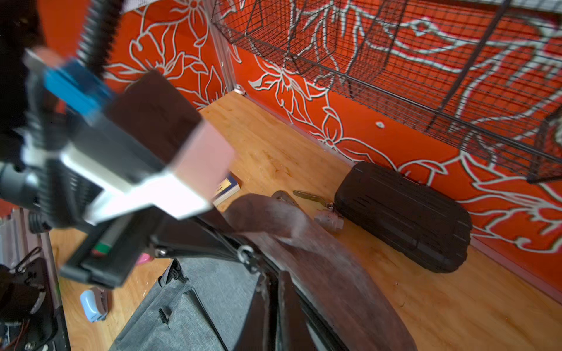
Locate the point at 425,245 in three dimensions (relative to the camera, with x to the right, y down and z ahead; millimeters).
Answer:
(283, 133, 369)

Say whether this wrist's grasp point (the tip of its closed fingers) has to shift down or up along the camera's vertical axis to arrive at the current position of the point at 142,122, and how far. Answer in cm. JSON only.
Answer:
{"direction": "up", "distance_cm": 6.5}

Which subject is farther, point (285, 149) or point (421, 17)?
point (285, 149)

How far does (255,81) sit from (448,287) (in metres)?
0.760

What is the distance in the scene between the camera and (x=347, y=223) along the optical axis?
1.552 feet

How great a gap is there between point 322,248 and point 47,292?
653 mm

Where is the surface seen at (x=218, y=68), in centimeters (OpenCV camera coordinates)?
(-22.9, -38.5, 80.2)

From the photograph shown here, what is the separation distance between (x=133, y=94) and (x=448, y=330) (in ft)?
1.773

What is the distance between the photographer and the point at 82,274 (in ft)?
0.328

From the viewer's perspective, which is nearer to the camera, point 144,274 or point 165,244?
point 165,244

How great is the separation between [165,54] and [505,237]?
99.6 centimetres

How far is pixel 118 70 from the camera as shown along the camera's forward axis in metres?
0.587

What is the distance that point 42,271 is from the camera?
0.463 m

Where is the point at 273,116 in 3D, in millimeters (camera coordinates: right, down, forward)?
(-7, -183, 720)

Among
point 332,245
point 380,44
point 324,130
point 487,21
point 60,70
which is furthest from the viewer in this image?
point 324,130

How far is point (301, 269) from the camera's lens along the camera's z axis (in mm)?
129

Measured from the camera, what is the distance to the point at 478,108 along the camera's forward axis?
1.048 ft

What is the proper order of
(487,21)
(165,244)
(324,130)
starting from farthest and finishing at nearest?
(324,130) → (487,21) → (165,244)

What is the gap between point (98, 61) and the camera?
0.076 m

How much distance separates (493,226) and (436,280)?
0.161 meters

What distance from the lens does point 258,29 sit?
0.544m

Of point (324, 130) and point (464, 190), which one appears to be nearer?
point (464, 190)

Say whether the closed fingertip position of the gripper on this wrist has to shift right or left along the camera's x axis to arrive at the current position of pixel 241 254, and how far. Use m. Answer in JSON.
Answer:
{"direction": "left", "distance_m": 0.023}

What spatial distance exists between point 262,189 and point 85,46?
1.590 feet

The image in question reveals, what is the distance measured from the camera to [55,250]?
0.497 metres

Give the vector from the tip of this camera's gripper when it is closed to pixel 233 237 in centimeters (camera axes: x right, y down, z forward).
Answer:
(-3.0, -0.3, 5.4)

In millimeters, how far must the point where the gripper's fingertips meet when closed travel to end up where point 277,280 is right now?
5
